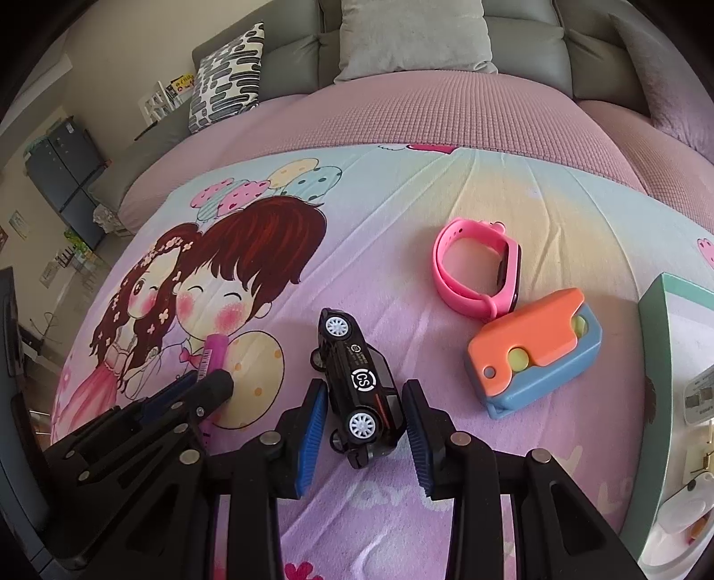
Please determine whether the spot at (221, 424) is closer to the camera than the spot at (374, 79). yes
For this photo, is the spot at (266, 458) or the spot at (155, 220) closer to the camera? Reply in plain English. It looks like the spot at (266, 458) is nearer.
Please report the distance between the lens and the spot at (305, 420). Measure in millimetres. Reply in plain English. The camera is 85 mm from the spot at (305, 420).
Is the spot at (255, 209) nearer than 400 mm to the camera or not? yes
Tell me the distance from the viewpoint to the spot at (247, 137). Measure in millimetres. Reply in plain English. The depth is 442 mm.
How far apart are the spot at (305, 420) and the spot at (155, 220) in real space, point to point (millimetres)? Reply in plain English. It's about 423 mm.
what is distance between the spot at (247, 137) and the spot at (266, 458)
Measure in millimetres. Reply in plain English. About 591 mm, straight-line.
